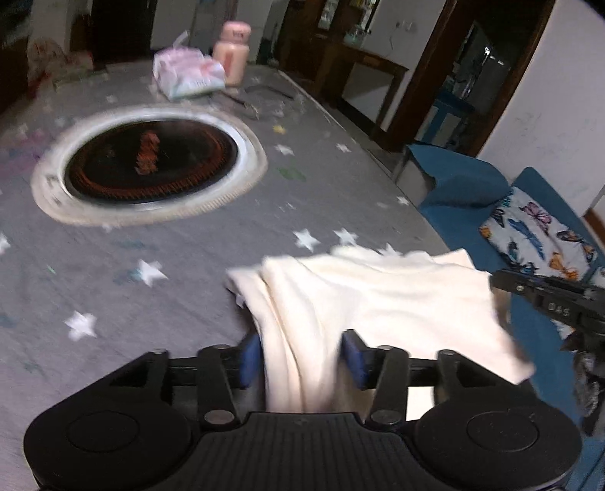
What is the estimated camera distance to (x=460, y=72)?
2.564 metres

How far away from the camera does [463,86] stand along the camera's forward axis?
271.2 centimetres

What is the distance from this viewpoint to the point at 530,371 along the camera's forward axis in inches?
7.15

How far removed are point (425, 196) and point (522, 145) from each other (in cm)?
94.5

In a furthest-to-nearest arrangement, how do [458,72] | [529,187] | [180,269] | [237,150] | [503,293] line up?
1. [458,72]
2. [529,187]
3. [237,150]
4. [503,293]
5. [180,269]

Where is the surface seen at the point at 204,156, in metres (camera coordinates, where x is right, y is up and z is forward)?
(-0.122, 0.112, 0.330)

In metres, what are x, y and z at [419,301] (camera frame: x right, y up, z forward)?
(0.093, -0.044, 0.210)

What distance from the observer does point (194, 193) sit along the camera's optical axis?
0.276 metres

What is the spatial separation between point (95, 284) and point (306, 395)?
170 mm

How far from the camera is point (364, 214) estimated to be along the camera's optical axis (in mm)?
326

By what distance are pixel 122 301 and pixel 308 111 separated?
497 mm

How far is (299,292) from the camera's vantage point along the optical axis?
0.559 feet

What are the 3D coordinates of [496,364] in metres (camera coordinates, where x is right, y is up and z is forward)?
(0.163, -0.096, 0.183)

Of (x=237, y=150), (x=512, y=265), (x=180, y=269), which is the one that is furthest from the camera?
(x=512, y=265)

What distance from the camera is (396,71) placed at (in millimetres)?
1915

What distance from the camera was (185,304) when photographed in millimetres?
187

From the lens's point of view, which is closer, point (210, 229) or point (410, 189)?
point (210, 229)

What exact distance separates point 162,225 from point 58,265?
0.103m

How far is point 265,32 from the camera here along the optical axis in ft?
11.310

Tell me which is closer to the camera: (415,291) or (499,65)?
(415,291)

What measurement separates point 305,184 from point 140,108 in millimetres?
331

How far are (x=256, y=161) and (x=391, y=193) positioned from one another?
7.42 inches

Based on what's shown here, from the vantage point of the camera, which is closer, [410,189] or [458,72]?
[410,189]
